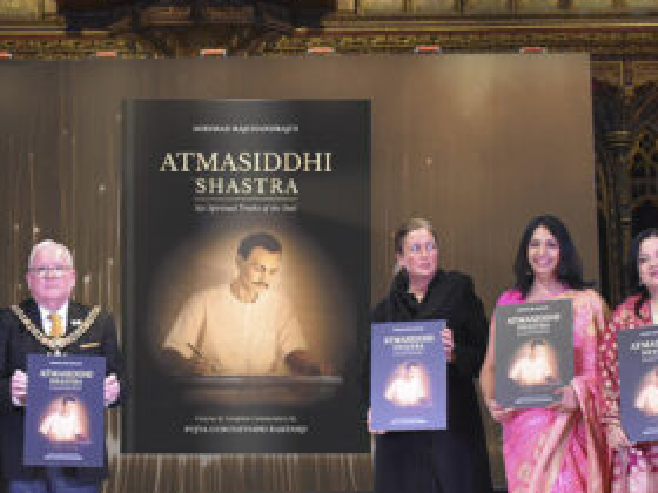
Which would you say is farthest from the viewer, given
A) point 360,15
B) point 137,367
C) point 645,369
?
point 360,15

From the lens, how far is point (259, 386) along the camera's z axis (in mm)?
7785

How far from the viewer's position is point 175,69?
805 cm

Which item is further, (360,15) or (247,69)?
(360,15)

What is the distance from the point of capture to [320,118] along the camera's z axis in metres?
7.98

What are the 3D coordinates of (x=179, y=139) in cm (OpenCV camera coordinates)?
(-73, -52, 789)

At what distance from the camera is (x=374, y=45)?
10.9 m

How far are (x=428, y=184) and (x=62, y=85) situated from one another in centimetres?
189

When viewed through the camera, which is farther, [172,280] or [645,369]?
[172,280]

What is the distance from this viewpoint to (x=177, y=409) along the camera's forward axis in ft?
25.4

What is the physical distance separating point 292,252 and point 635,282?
5.60 ft

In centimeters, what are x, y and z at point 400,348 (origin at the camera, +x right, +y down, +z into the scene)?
(30, 43, 691)

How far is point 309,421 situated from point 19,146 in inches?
77.7

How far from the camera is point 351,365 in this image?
786cm

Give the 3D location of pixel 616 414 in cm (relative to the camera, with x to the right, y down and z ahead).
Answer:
(118, 69, 678)

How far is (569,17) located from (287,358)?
4076 mm

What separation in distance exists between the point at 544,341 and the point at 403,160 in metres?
1.66

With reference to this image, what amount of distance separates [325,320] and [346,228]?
46 centimetres

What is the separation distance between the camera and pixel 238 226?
7.84m

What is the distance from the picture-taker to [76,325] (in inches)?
271

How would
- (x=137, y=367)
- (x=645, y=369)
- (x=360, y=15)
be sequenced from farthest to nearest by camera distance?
(x=360, y=15) > (x=137, y=367) > (x=645, y=369)

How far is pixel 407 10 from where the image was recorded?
35.6ft

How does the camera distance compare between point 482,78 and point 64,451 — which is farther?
point 482,78
